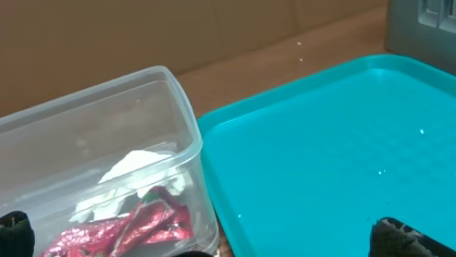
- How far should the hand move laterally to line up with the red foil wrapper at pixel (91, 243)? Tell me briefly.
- It comes to 9.2 cm to the left.
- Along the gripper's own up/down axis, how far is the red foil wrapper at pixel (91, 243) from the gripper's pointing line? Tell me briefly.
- 15.9 cm down.
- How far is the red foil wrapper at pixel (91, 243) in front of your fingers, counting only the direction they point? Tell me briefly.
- Close to 14.3 cm.
